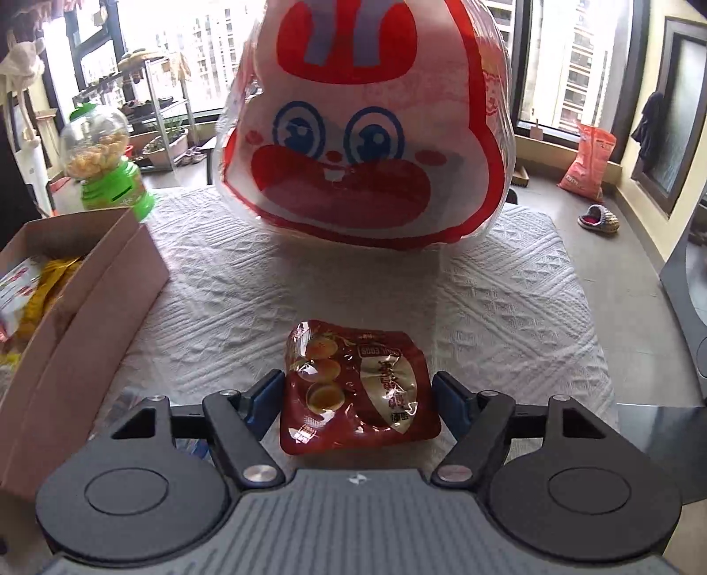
1. Suppose the cardboard box at pixel (84,356) gets nudged to the right in the picture; would it end up more centred?
yes
2. To move the pale quilted cover at pixel (499,314) away from the middle of the image, do I slide it left or right?
right
3. For a grab at the centre of this view, which way would the grab be too far relative to the pale quilted cover at pixel (499,314), right or left?
left
